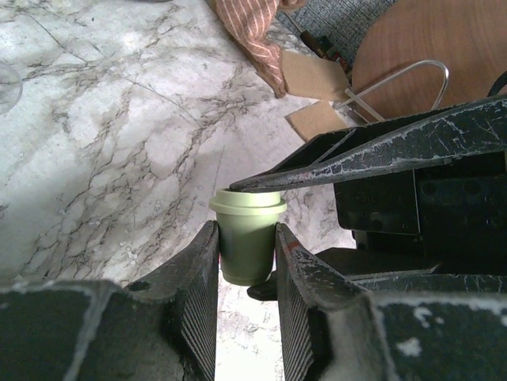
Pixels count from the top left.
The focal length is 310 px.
Q1. Advance the TCP 90 centimetres along its approach direction: would it remain short of the striped oven mitt? (yes/no)
A1. No.

